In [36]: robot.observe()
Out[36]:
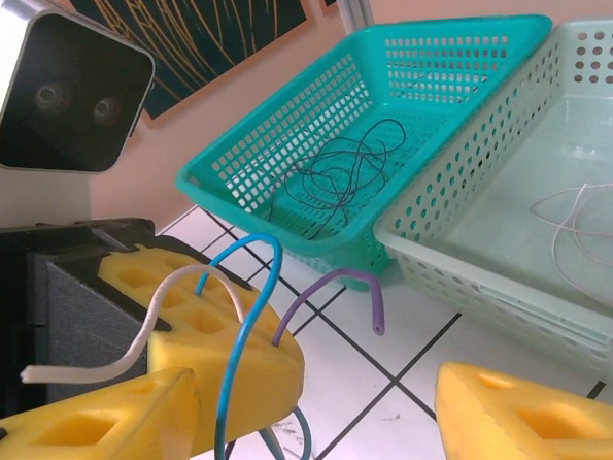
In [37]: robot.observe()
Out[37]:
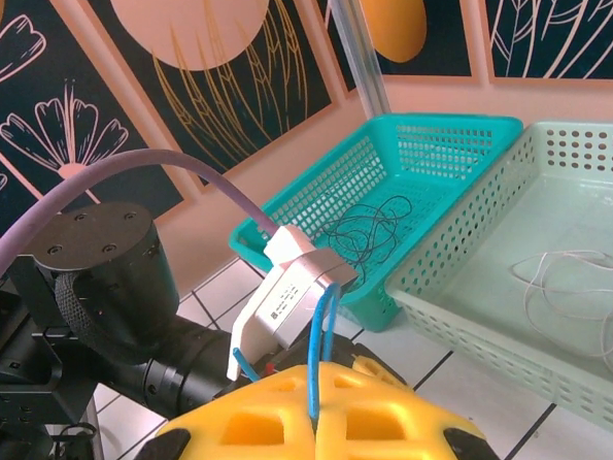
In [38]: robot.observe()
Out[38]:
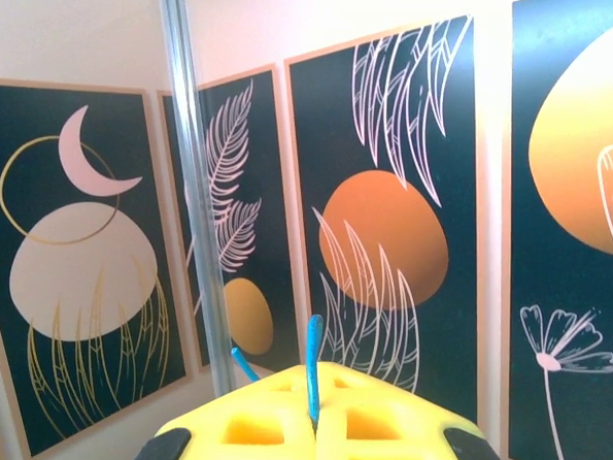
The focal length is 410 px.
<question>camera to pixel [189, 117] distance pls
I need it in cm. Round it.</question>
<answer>About 86 cm.</answer>
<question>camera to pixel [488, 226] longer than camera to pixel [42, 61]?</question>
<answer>No.</answer>
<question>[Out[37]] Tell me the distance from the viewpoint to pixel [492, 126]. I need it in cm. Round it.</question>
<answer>About 54 cm.</answer>
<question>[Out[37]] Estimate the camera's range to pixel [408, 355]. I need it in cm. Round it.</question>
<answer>About 44 cm.</answer>
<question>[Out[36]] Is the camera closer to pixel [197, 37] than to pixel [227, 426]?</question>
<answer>No.</answer>
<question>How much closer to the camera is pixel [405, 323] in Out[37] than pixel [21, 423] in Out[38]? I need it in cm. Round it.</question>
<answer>20 cm.</answer>
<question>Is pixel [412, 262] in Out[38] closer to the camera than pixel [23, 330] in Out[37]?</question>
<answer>No.</answer>
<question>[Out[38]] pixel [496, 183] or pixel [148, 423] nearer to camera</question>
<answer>Pixel [496, 183].</answer>
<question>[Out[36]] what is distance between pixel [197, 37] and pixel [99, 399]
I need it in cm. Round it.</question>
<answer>About 63 cm.</answer>
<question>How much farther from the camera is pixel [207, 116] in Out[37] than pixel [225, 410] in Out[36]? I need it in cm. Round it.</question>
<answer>61 cm.</answer>
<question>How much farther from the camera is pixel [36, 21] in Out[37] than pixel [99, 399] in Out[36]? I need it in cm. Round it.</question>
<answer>47 cm.</answer>
